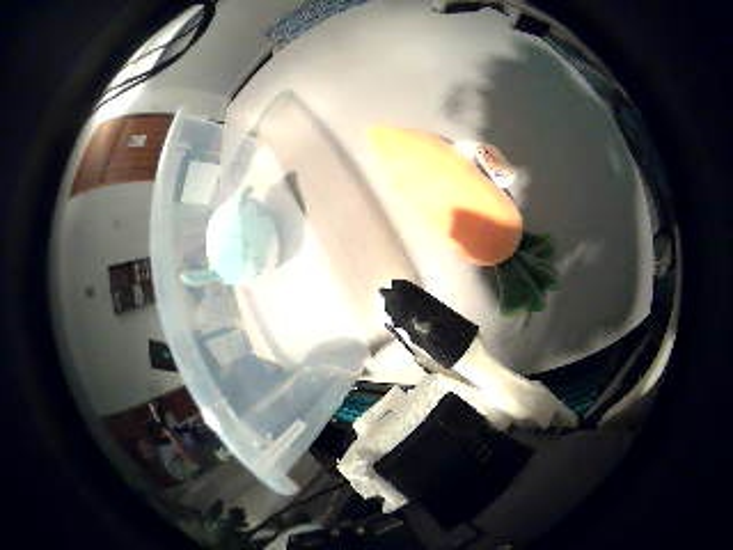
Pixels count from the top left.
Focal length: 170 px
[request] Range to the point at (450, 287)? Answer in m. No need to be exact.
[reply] 0.16 metres
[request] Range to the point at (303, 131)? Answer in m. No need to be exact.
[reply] 0.21 metres
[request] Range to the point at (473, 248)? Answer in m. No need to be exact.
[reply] 0.11 metres
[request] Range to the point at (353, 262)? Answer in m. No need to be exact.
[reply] 0.21 metres
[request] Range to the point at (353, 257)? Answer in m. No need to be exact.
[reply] 0.21 metres
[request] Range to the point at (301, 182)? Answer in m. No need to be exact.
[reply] 0.23 metres
